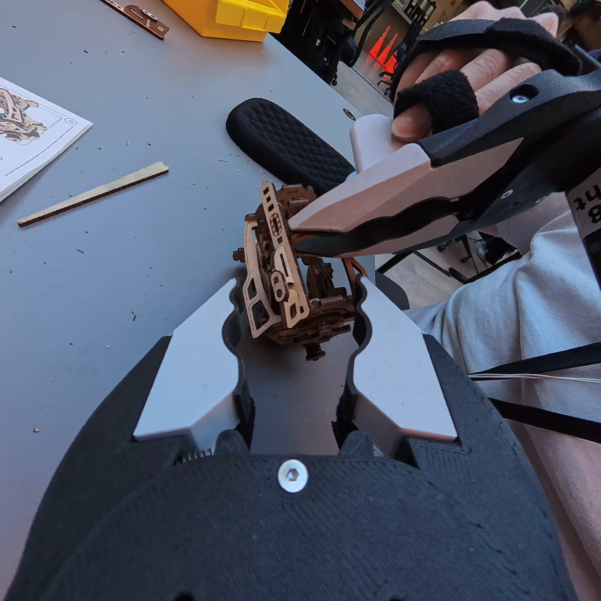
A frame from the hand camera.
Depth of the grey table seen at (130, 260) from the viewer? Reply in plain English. The grey table seen at (130, 260) is at a depth of 153 millimetres.
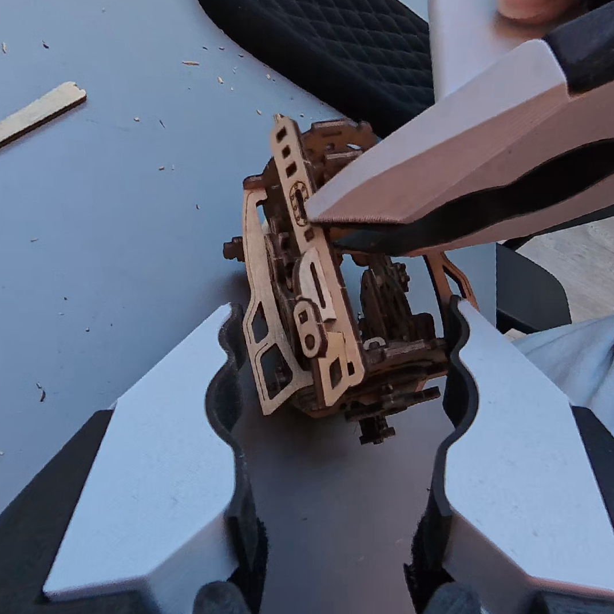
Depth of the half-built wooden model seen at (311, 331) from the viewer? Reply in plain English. The half-built wooden model seen at (311, 331) is at a depth of 114 millimetres.
